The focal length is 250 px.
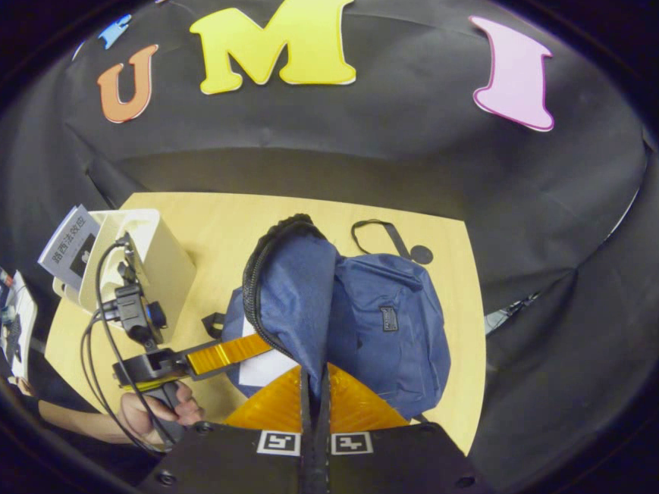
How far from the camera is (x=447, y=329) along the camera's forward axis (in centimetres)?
41.0

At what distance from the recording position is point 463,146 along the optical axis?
0.388m

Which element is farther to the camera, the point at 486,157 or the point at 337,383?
the point at 486,157

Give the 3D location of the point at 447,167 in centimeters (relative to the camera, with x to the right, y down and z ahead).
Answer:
(24.7, -19.3, 44.8)

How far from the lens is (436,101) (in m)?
0.328

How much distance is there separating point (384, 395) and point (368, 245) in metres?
0.357

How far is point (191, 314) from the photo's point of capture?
1.400 ft

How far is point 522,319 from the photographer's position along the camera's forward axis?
0.703 meters

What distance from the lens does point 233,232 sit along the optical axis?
22.48 inches

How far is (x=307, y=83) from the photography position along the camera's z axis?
359 millimetres

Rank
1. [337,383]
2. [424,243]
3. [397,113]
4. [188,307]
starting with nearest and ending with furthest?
[337,383] < [397,113] < [188,307] < [424,243]

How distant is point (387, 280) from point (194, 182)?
624 millimetres

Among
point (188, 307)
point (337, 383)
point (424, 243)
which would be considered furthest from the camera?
point (424, 243)

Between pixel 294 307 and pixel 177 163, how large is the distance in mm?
672

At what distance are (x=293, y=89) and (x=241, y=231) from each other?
393mm

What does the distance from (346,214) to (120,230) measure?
1.690 ft

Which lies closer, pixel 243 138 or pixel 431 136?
pixel 431 136

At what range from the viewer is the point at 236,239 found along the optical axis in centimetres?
55.7

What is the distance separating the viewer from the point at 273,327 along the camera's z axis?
0.139m

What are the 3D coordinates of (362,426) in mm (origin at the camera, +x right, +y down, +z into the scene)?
(14, 79, 70)

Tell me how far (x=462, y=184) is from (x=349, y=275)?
0.346m

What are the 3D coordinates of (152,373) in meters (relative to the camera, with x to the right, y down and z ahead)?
(-0.159, 0.126, 0.146)

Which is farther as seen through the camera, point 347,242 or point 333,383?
point 347,242
